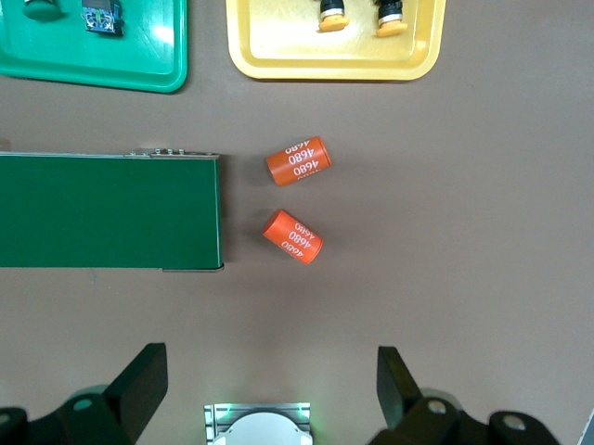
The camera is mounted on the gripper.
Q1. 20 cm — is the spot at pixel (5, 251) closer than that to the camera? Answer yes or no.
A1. no

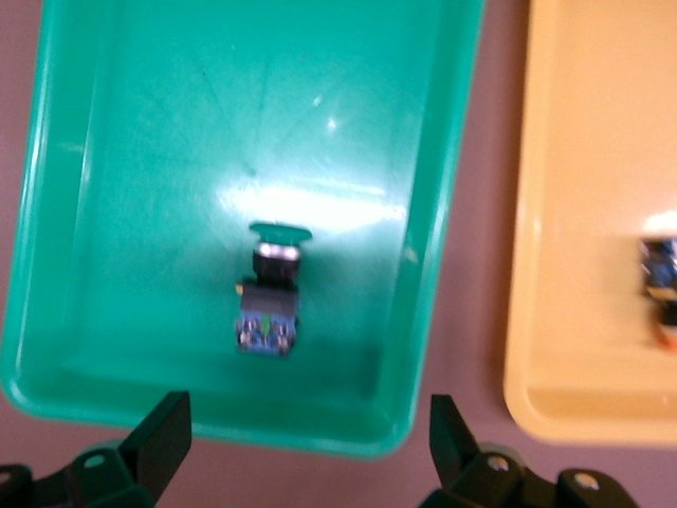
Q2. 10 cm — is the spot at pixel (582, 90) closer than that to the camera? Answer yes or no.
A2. no

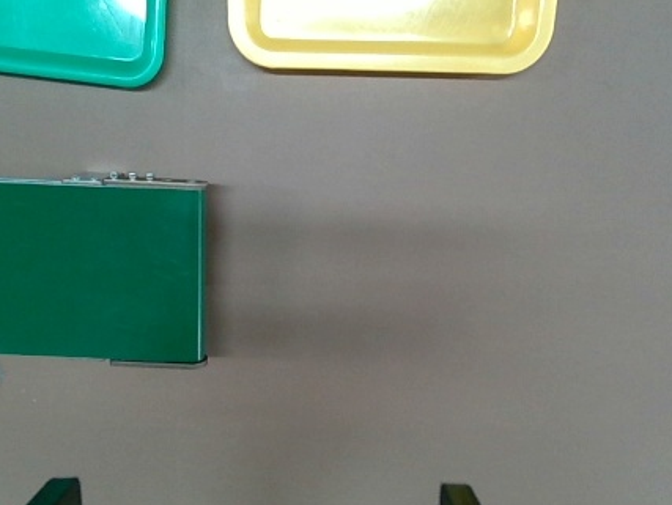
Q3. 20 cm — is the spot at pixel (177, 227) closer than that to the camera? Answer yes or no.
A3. no

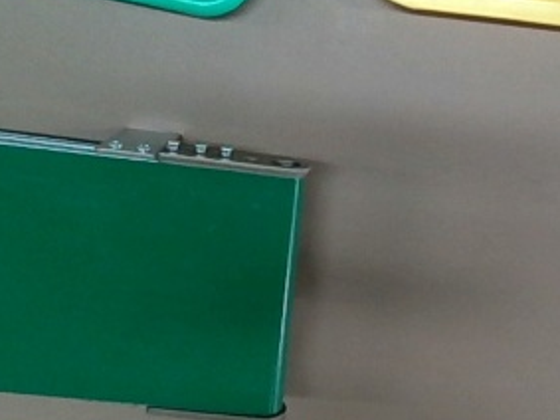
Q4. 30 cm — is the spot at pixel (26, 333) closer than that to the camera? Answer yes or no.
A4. no

